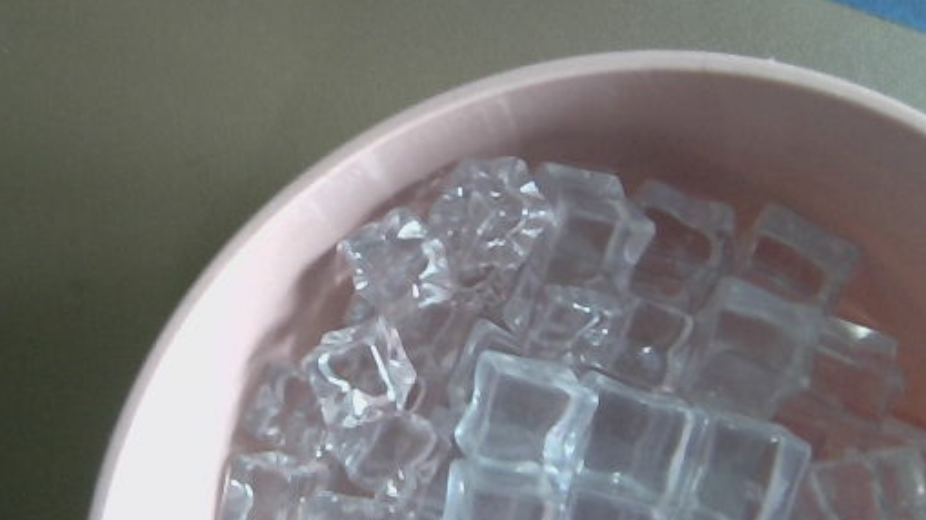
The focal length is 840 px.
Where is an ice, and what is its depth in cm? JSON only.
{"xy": [794, 259], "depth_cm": 19.5}
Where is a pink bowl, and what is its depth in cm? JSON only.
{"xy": [741, 131], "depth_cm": 16.7}
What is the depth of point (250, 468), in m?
0.198
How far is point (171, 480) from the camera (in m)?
0.171
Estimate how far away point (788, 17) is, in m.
0.244
